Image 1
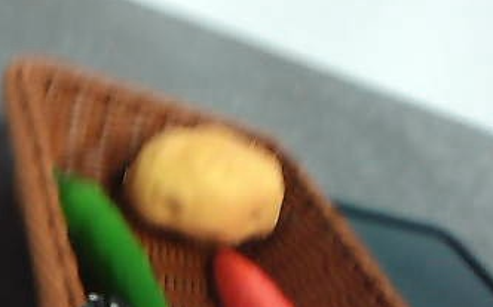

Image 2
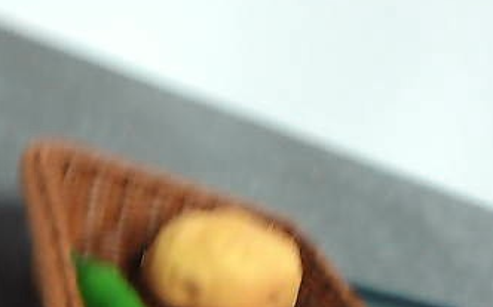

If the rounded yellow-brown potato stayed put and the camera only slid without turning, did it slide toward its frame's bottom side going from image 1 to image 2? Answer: no
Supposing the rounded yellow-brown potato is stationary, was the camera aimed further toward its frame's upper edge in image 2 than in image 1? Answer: yes
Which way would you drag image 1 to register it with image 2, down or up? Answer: down
